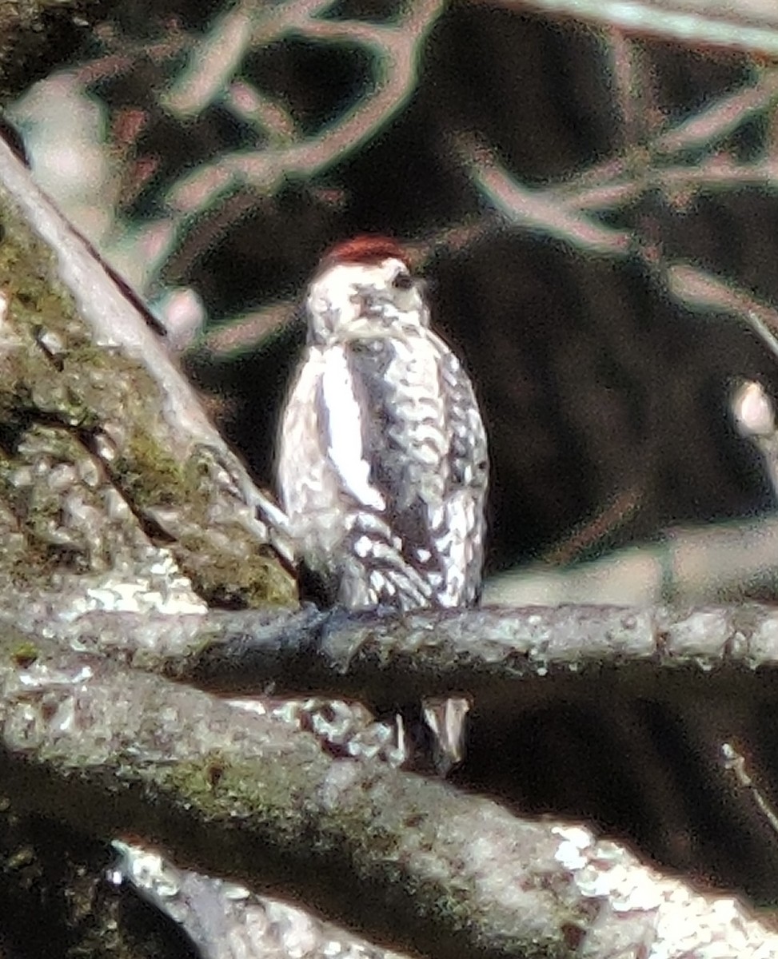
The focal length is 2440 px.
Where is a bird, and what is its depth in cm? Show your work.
Pixel: (385, 457)
Endpoints: (354, 239), (438, 772)
Span in the image = √((438 − 354)² + (772 − 239)²) = 540 px
Real span ≈ 17.0 cm
Distance = focal length × real span ÷ span in the image = 2440 × 17.0 ÷ 540 = 76.8 cm
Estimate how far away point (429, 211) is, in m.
0.979
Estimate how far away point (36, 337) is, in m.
0.617
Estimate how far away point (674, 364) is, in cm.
96.1
